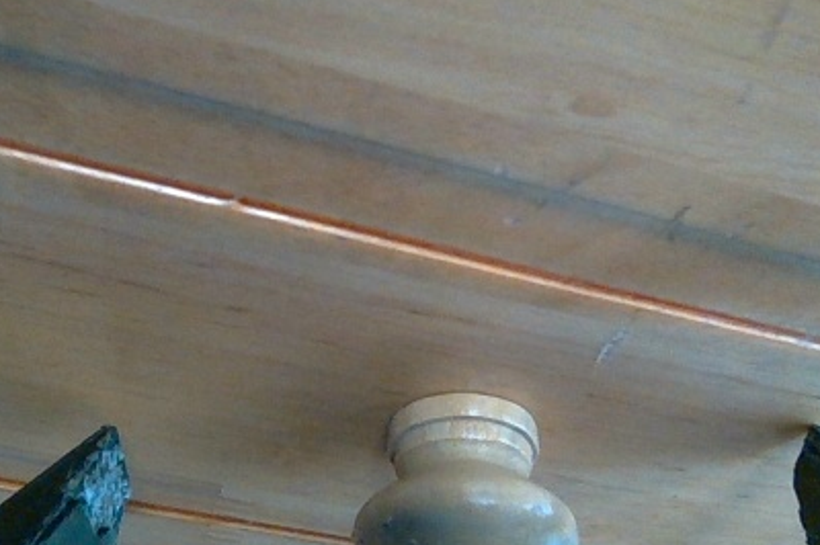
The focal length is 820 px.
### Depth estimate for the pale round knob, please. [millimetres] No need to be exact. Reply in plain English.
Measured from the camera, the pale round knob is 85 millimetres away.

